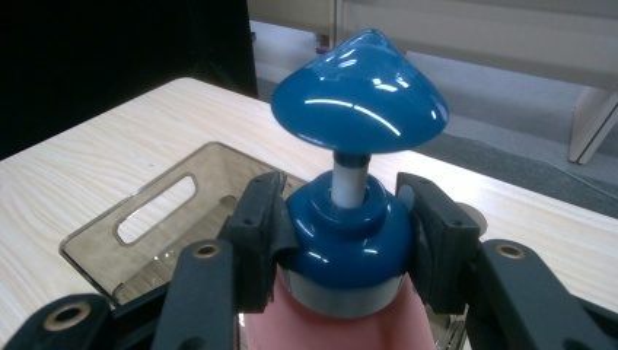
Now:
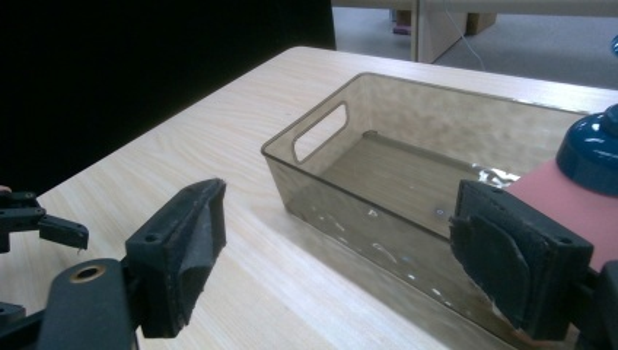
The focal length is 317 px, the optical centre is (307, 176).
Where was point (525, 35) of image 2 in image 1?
[429, 69]
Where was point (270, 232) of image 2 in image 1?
hidden
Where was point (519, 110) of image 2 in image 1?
hidden
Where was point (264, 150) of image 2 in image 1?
[63, 247]
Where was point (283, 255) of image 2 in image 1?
out of view
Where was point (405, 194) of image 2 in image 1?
hidden
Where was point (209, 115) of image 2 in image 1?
[59, 158]
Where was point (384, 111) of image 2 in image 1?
[238, 180]
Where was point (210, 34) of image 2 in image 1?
[105, 40]
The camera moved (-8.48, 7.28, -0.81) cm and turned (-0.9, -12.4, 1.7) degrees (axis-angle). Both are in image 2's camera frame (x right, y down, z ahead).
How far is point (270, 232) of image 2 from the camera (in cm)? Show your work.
Match in image 1: hidden, so can't triangulate
Depth by eye: about 30.3 cm
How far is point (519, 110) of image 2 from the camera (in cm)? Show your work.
Match in image 1: hidden, so can't triangulate
Depth by eye: about 25.7 cm
